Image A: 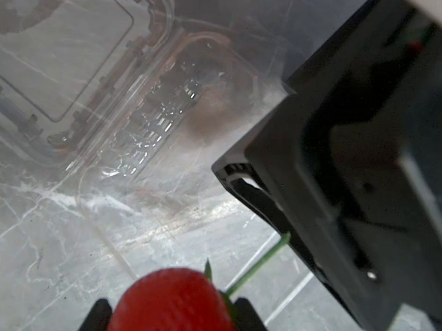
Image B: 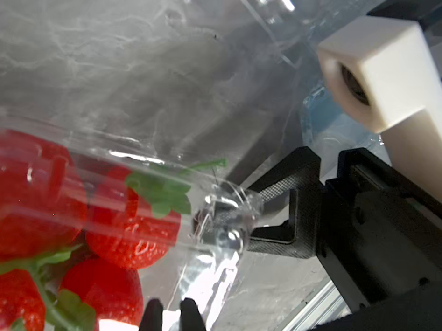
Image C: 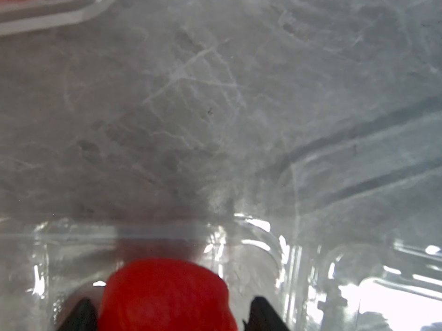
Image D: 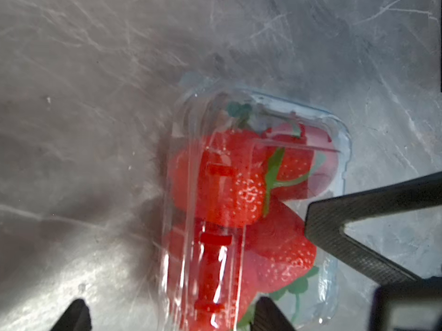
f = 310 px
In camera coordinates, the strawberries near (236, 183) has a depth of 12.6 centimetres.
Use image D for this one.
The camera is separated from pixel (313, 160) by 15.6 centimetres.
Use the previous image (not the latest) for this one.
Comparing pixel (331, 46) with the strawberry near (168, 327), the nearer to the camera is the strawberry near (168, 327).
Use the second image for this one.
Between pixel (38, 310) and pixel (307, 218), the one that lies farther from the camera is pixel (307, 218).
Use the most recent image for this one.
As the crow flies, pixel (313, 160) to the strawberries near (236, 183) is 4.8 centimetres.
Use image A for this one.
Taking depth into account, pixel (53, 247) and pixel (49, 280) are 2.0 centimetres apart.
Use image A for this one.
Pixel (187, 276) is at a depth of 8.6 centimetres.
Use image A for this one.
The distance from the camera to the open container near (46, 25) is 14.1 centimetres.
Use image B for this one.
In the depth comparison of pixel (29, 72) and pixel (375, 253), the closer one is pixel (29, 72).
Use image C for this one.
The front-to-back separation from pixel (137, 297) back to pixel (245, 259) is 4.4 centimetres.
